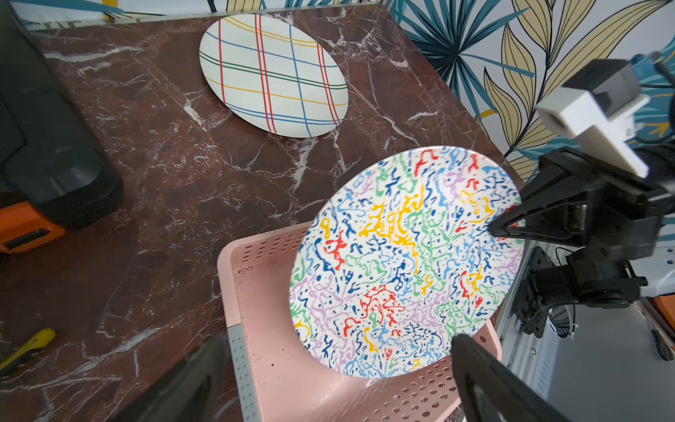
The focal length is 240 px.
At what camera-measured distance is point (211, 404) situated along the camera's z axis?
0.086 meters

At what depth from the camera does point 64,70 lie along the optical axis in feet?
0.935

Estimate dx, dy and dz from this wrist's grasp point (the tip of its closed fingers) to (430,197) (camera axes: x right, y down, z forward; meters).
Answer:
(0.083, -0.061, 0.115)

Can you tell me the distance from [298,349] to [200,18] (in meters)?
0.509

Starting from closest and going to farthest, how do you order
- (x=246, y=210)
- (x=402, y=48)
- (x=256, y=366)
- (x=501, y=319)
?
(x=256, y=366)
(x=246, y=210)
(x=501, y=319)
(x=402, y=48)

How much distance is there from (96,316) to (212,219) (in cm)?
13.1

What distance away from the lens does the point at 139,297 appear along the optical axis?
0.239 metres

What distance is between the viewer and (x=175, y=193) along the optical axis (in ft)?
0.942

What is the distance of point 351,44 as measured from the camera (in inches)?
21.78

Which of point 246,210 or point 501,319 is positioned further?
point 501,319

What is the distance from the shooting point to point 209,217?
293 millimetres

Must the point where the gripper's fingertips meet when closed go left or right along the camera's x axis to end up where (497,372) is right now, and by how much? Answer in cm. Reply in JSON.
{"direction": "right", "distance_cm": 4.8}

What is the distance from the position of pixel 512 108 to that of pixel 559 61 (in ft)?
0.406

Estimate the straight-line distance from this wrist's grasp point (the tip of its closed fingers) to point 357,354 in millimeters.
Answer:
186

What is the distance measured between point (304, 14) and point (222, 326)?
0.588 meters

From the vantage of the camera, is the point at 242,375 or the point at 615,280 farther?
the point at 615,280

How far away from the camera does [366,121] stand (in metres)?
0.479

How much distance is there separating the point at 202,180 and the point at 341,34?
0.462 metres

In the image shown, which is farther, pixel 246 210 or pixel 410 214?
pixel 246 210

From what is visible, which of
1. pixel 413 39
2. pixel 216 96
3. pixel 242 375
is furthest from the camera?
pixel 413 39

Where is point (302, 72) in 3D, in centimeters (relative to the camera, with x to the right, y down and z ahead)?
(-6.5, -24.1, 44.5)

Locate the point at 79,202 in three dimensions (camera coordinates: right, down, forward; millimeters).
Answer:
(-221, -6, 203)

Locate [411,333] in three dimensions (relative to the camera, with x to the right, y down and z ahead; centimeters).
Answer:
(8.4, 12.9, 26.5)

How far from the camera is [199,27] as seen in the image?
0.390m

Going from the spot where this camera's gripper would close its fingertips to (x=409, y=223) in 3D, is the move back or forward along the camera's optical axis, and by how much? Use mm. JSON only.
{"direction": "forward", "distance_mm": 120}

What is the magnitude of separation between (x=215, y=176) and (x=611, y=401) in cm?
81.9

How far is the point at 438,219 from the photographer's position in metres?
0.222
